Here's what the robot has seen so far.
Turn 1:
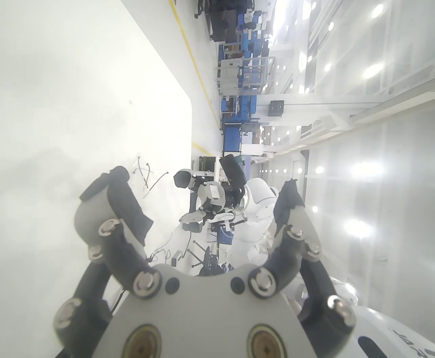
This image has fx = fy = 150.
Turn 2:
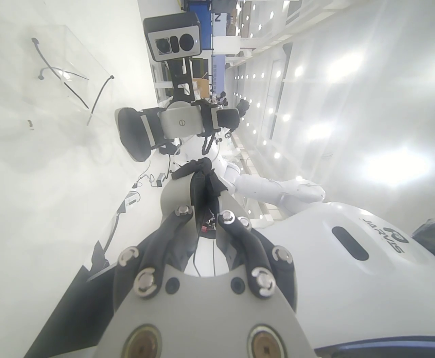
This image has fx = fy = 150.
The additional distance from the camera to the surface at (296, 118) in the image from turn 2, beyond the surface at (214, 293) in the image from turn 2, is 4.78 metres.
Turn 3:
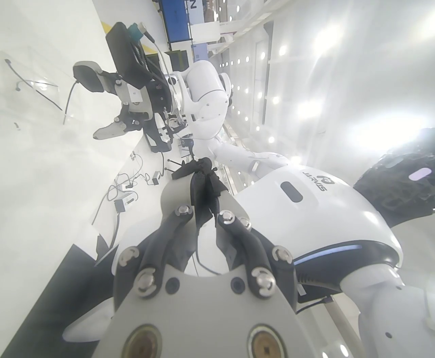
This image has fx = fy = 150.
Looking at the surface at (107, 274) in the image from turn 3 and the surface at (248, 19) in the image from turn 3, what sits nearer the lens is the surface at (107, 274) in the image from turn 3.
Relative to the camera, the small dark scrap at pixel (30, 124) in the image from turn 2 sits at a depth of 0.18 metres.
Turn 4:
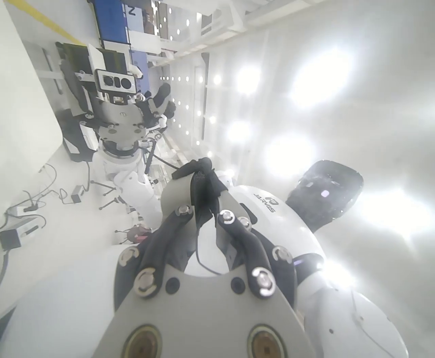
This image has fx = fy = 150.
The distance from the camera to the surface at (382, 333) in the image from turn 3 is 0.20 metres.
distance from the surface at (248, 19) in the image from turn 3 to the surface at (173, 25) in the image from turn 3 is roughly 2.49 metres
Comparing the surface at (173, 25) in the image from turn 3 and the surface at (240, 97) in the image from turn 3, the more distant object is the surface at (240, 97) in the image from turn 3.
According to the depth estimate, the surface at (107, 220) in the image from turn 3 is 1.32 metres from the camera.
